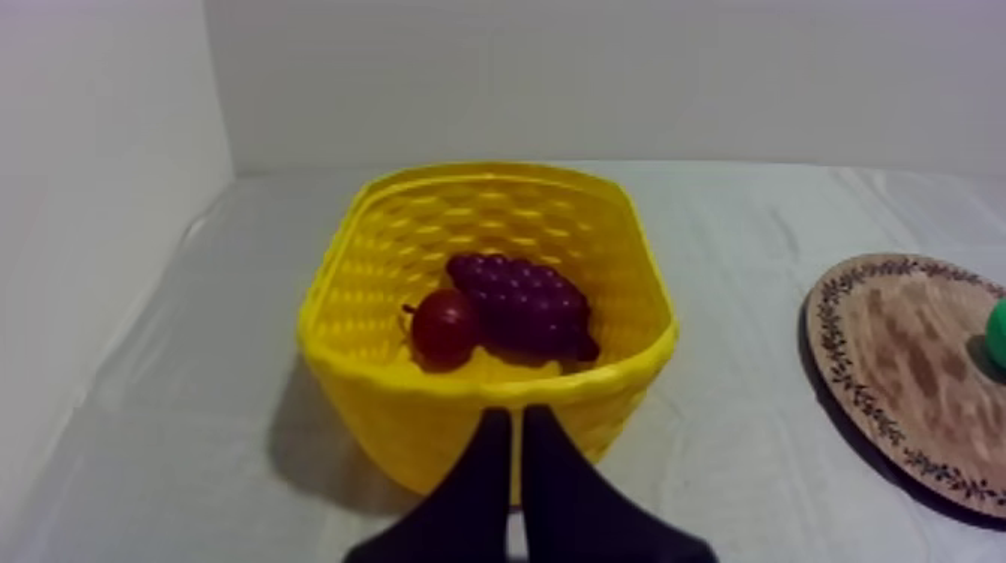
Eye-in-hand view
Along the camera's viewing axis, the small red fruit is 38.2 centimeters out.
In reality, the small red fruit is 5.0 centimeters wide.
The yellow basket is at a depth of 39.3 centimeters.
